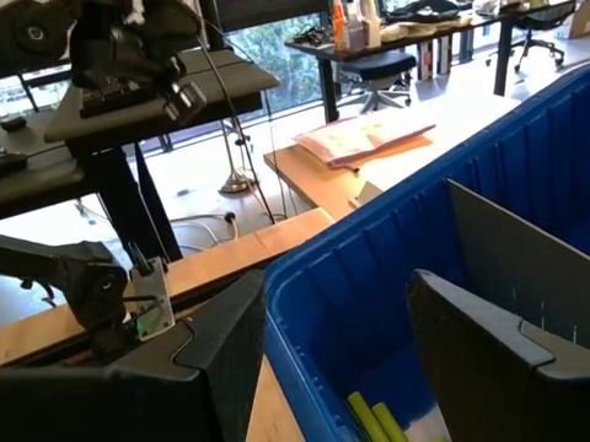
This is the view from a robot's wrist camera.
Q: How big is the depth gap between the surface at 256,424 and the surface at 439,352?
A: 362 millimeters
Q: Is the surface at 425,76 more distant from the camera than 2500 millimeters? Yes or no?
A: yes
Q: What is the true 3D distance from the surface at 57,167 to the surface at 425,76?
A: 3472 millimeters
